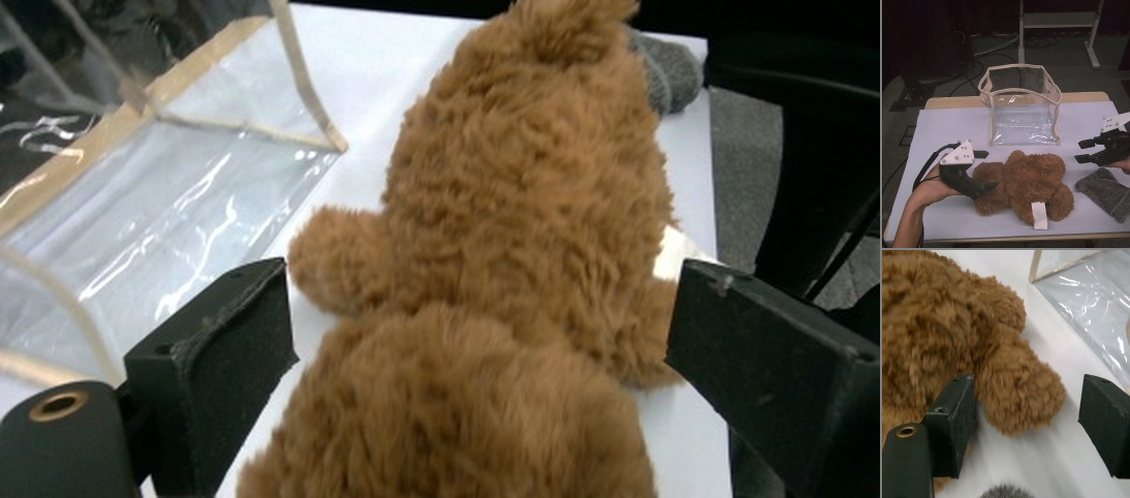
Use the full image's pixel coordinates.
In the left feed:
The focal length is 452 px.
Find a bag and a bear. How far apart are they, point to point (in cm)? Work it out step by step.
Bag: pixel (157, 209), depth ~ 35.7 cm
Bear: pixel (520, 209), depth ~ 14.7 cm
Gap across the image ~ 25.3 cm
Depth gap = 35.7 - 14.7 = 21.0 cm
Distance = sqrt(gap across the image**2 + depth gap**2) = sqrt(25.3**2 + 21.0**2) = 32.9 cm
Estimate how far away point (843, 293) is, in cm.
98.9
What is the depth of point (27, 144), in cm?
37.9
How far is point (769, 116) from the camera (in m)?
1.38
